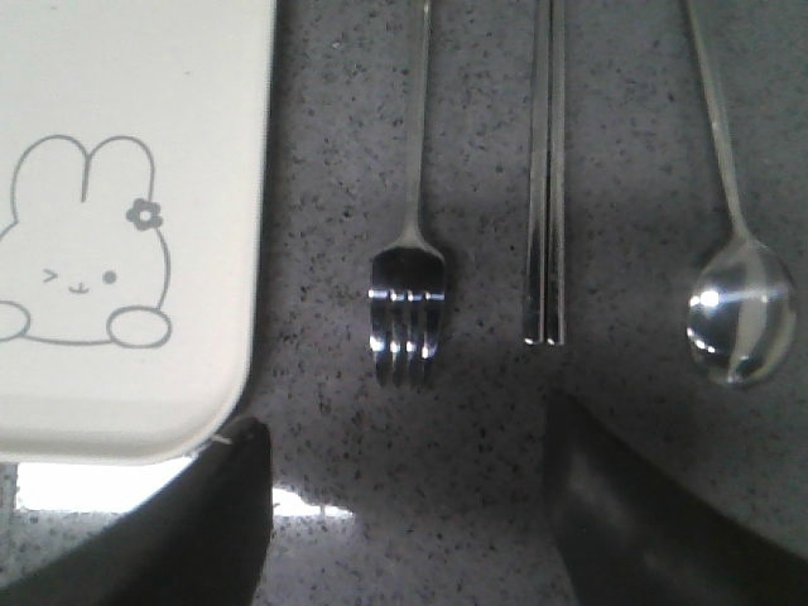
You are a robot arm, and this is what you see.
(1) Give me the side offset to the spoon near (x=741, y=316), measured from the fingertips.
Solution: 4.3 inches to the right.
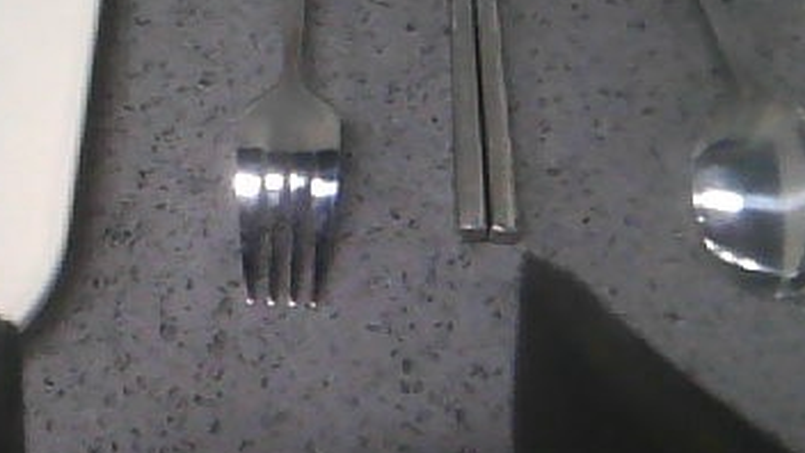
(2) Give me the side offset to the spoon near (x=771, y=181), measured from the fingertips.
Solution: 4.6 inches to the right.
